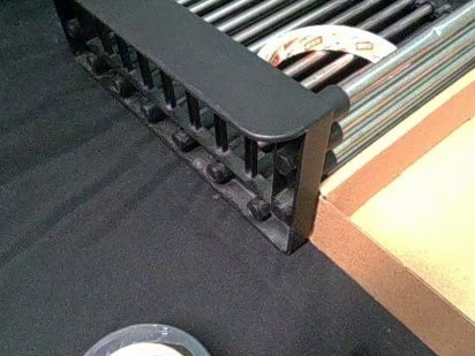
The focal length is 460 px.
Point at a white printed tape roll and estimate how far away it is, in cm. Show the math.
Position in the image: (349, 39)
Edges: (263, 46), (388, 42)
Size in pixels = √((388 − 263)² + (46 − 42)²) = 125 px
True size ≈ 7.5 cm
Distance from the camera = focal length × true size / size in pixels = 460 × 7.5 / 125 = 27.6 cm
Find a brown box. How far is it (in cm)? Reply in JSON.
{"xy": [462, 218], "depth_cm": 22.6}
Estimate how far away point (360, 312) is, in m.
0.203
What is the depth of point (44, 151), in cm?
27.1
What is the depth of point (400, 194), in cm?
23.7
